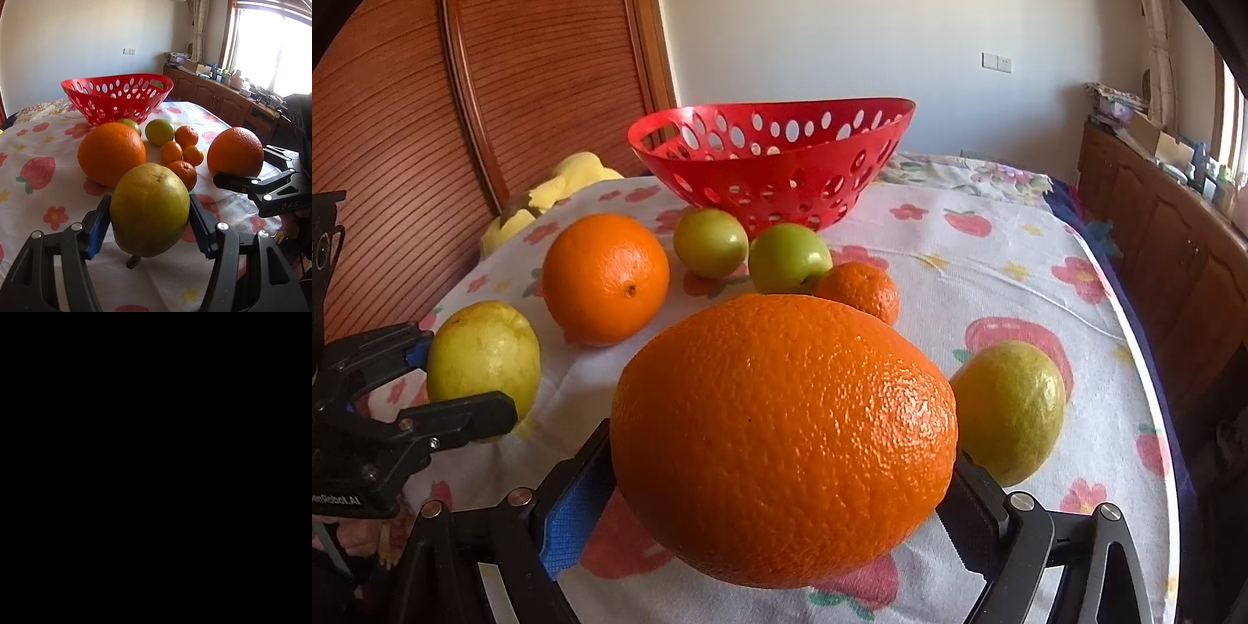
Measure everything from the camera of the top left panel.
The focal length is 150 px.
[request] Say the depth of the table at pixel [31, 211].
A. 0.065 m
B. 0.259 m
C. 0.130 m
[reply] C. 0.130 m
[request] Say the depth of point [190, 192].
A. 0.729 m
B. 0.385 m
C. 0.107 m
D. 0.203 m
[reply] D. 0.203 m
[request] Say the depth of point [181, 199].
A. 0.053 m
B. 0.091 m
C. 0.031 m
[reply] B. 0.091 m
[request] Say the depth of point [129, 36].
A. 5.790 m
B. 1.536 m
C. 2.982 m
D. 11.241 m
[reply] B. 1.536 m
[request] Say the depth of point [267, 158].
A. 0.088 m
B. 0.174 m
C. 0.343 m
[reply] B. 0.174 m
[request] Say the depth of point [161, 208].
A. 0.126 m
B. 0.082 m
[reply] B. 0.082 m
